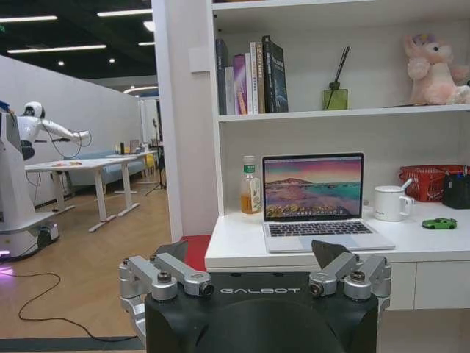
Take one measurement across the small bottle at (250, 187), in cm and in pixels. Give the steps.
Real size ≈ 19.9 cm
Edge pixels: (250, 156), (250, 213)
Size in pixels = 213 − 156 = 57 px
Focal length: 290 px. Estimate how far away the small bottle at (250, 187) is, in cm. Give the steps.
Distance from the camera = focal length × real size ÷ size in pixels = 290 × 19.9 ÷ 57 = 101.2 cm
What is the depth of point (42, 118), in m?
3.067
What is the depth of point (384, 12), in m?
0.970
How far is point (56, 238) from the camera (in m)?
3.012
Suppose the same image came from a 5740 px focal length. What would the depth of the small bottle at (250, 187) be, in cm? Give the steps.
Distance from the camera = focal length × real size ÷ size in pixels = 5740 × 19.9 ÷ 57 = 2004.0 cm
